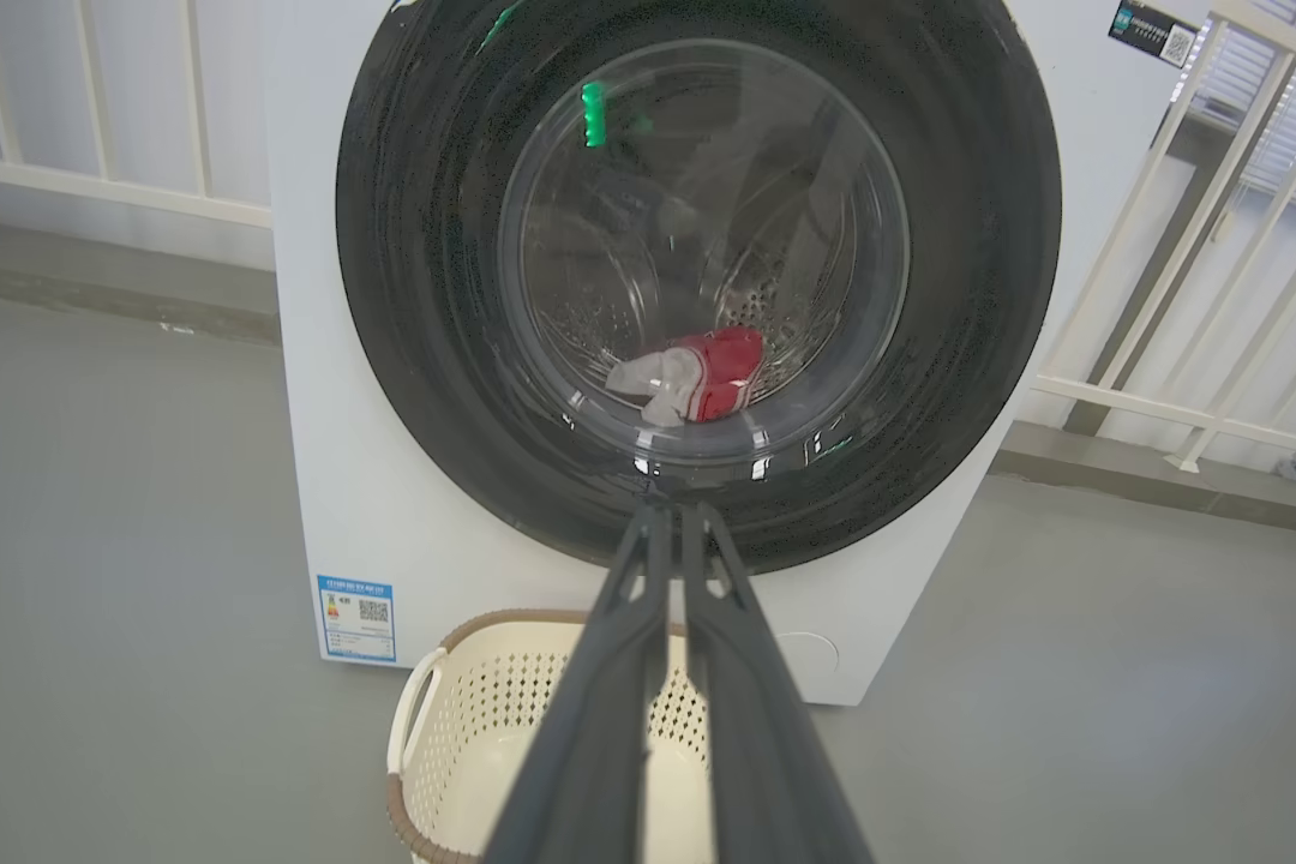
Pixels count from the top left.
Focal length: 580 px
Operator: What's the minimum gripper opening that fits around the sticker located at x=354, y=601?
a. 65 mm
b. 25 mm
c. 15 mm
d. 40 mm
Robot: a
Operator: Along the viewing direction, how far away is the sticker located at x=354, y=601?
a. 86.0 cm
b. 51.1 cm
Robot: b
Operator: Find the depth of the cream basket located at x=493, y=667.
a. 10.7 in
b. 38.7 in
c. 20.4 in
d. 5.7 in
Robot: c
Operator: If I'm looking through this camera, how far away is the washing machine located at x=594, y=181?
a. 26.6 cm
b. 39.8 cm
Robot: b
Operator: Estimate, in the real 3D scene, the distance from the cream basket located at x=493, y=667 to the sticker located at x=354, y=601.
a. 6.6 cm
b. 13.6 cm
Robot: b
